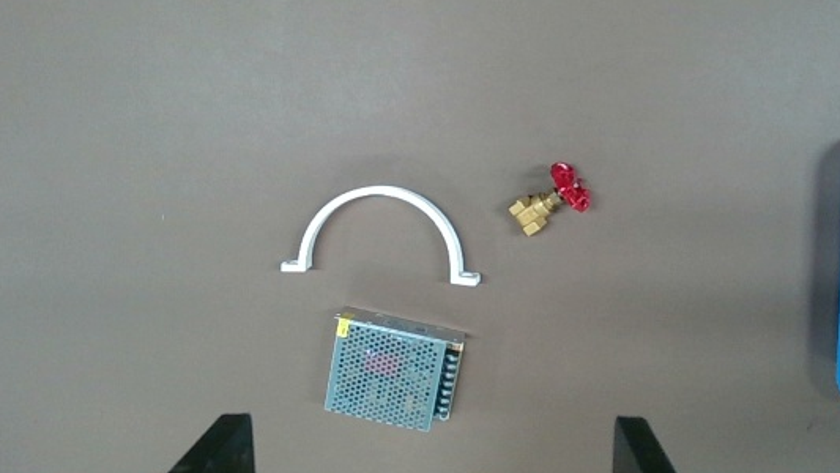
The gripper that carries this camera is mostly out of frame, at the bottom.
Aligning the TCP with the valve seen at <535, 208> requires a shift to the right.
Counting only the direction the gripper points, the valve seen at <535, 208> is ahead of the jaw tips by 428 millimetres.
The along-axis distance from the fingertips to the white curved clip seen at <460, 276> works out to 436 millimetres.
The up/down offset of the valve seen at <535, 208> from the tool axis, in the gripper's frame, is 35 millimetres up.
